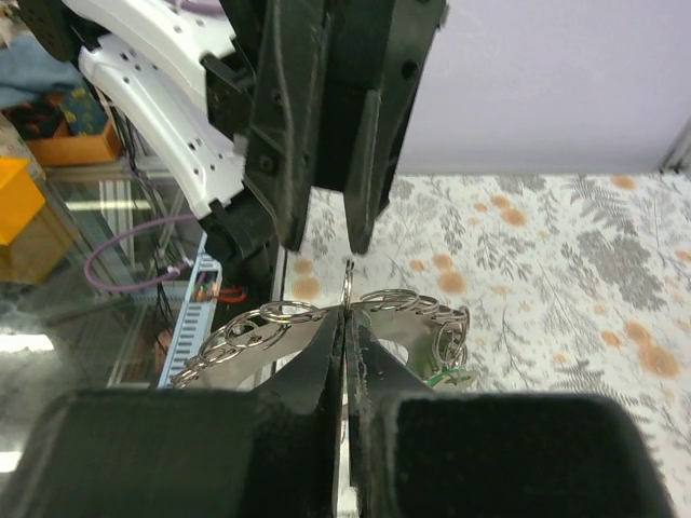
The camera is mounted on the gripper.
Operator: Checking: how far is the spot at pixel [269, 85] from my camera right now? Use m. Digits only.
Robot: 0.18
Operator: Which one is more distant from the lens: the spot at pixel [119, 437] or the spot at pixel [8, 370]?
Robot: spot at pixel [8, 370]
Operator: For the spot at pixel [285, 210] and the spot at pixel [180, 137], whose distance to the camera is larger?
Robot: spot at pixel [180, 137]
